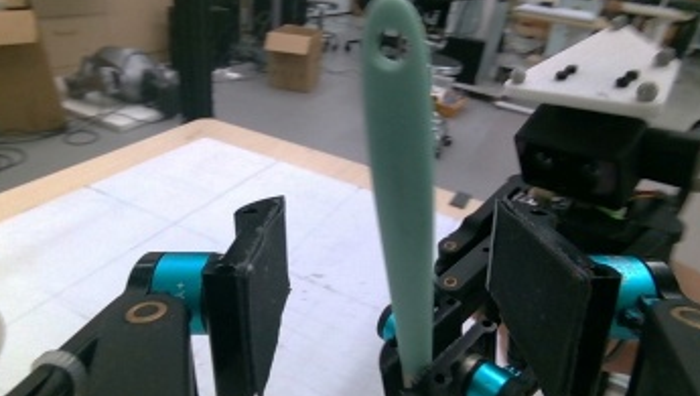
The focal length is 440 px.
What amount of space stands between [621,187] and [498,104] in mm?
3308

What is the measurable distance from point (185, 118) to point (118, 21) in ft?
5.809

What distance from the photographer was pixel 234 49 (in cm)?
348.7

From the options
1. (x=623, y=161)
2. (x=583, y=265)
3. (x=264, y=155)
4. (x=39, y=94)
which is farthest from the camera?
(x=39, y=94)

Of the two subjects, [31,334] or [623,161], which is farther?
[31,334]

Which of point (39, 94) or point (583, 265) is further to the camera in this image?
point (39, 94)

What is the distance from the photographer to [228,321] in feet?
0.245

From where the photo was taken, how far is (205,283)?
0.244 ft

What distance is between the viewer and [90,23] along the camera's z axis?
2.573 m

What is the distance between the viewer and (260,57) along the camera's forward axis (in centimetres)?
337.9

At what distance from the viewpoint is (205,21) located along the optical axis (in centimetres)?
132.9

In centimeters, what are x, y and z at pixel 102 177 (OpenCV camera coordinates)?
(-29.4, -2.4, 51.9)

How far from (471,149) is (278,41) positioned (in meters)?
1.386

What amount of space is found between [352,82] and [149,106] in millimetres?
1533

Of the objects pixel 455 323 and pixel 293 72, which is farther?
pixel 293 72

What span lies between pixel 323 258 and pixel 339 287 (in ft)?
0.139

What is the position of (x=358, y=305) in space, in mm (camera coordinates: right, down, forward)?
(7, 93, 379)

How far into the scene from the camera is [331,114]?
8.814ft

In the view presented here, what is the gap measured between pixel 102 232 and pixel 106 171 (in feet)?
0.462

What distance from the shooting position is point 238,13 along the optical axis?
3.502 m

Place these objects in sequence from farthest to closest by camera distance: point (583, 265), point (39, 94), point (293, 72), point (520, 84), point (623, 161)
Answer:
point (293, 72), point (39, 94), point (520, 84), point (623, 161), point (583, 265)

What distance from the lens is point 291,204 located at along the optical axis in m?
0.513

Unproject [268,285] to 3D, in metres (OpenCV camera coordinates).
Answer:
(-0.016, 0.017, 0.087)
